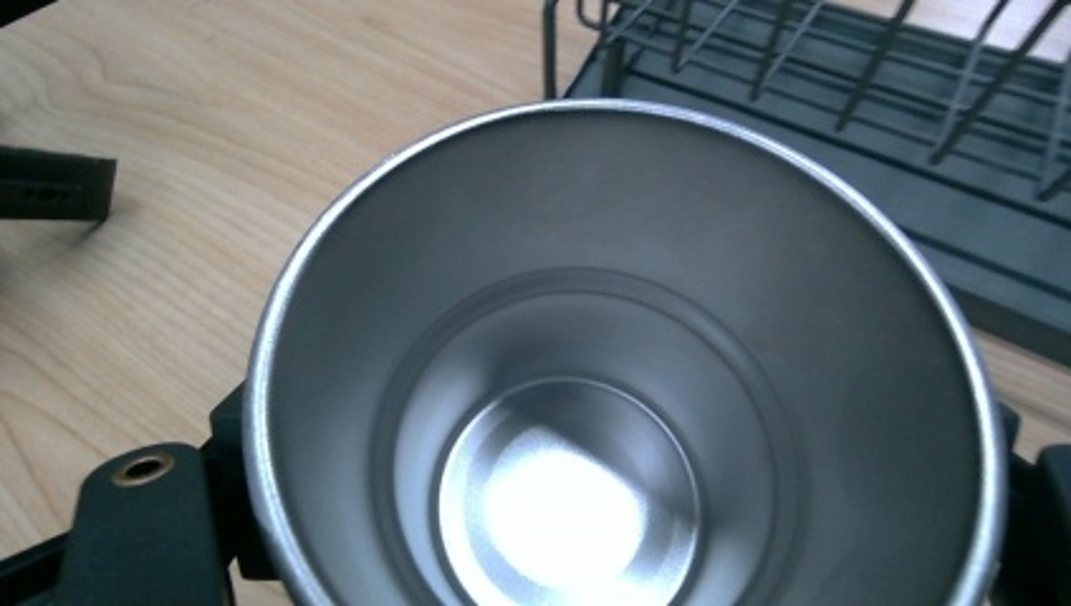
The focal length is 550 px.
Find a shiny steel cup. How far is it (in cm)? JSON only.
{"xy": [620, 367], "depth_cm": 11.9}
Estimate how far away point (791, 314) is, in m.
0.08
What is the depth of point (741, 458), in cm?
9.7
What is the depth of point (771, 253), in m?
0.08
